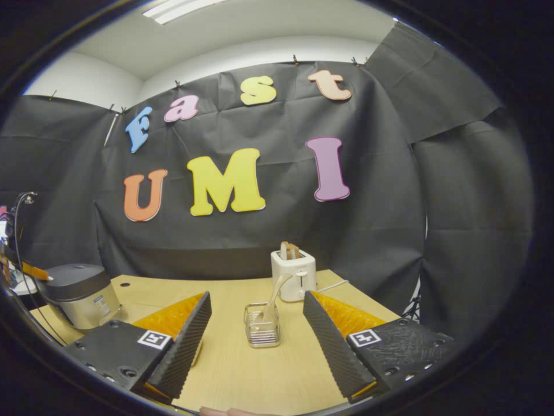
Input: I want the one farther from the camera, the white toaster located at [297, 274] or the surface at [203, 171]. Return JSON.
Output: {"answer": "surface at [203, 171]"}
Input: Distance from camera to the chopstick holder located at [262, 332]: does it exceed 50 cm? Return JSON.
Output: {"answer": false}
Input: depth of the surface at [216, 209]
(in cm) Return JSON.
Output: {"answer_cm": 81.0}
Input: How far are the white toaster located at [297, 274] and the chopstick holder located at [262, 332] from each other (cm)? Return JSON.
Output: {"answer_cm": 26.1}
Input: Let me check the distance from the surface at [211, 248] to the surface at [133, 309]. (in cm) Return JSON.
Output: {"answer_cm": 46.1}
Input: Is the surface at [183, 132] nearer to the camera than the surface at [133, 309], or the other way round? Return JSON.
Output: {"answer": "surface at [133, 309]"}
